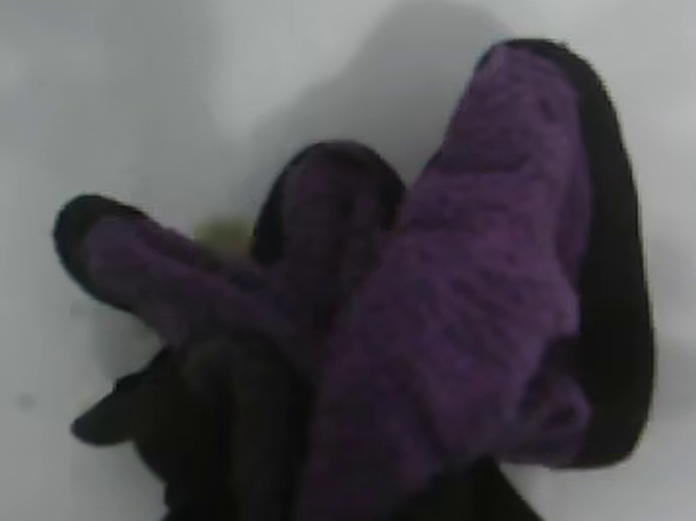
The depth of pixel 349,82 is 13.5 centimetres.
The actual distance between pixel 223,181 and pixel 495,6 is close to 4.4 centimetres.
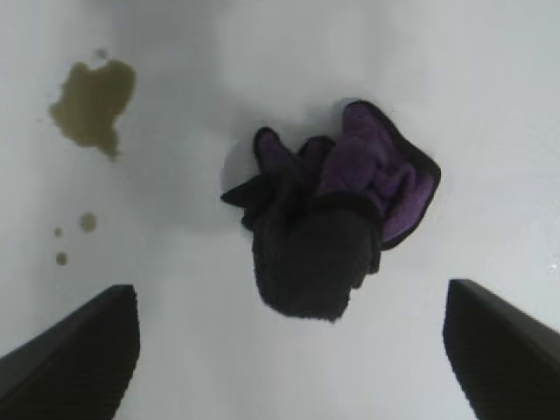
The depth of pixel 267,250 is 17.2 centimetres.
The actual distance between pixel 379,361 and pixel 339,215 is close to 9.6 centimetres.
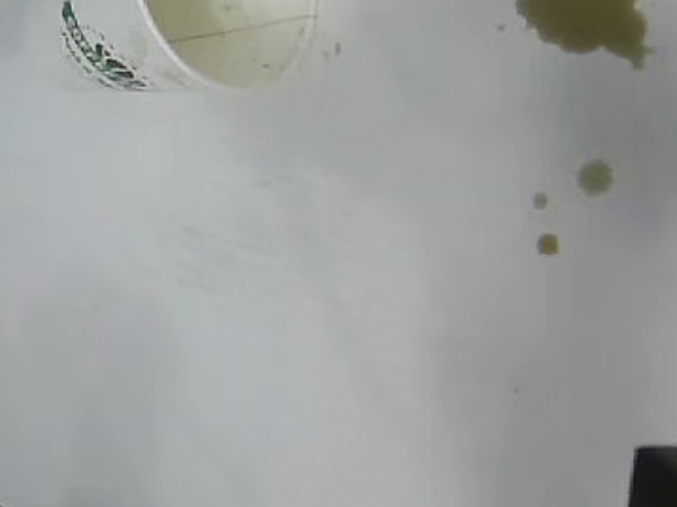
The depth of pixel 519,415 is 34.4 centimetres.
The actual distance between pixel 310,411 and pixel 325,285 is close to 5.4 centimetres.
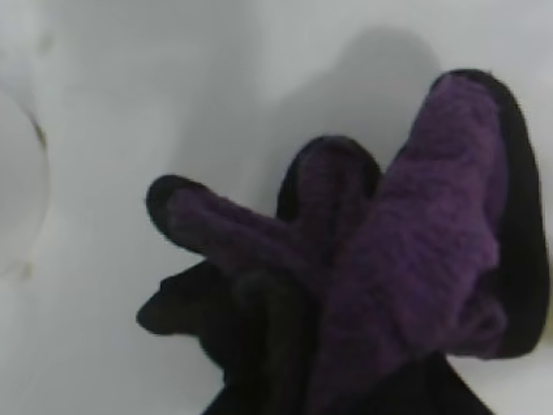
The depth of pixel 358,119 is 15.0 centimetres.
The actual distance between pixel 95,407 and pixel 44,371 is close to 1.6 centimetres.
